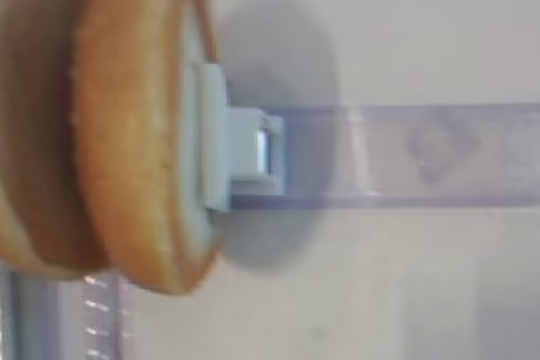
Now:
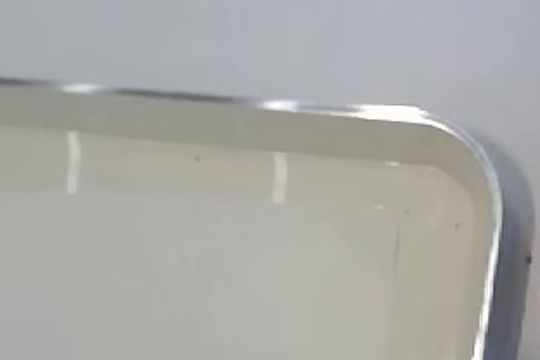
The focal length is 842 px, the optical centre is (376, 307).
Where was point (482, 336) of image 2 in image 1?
out of view
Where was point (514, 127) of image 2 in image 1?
hidden
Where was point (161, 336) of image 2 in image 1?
out of view
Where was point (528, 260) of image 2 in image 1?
hidden
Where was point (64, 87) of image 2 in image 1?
out of view
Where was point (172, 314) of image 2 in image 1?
out of view
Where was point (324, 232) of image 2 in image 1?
out of view
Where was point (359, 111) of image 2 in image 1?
out of view
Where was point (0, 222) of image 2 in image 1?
out of view
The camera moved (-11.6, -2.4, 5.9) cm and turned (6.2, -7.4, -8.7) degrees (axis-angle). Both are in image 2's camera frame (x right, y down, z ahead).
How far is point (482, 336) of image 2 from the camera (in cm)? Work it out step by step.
In image 1: out of view, so can't triangulate
Depth by eye ≈ 23.3 cm
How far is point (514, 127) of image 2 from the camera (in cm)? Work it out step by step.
In image 1: hidden, so can't triangulate
Depth by eye ≈ 26.5 cm
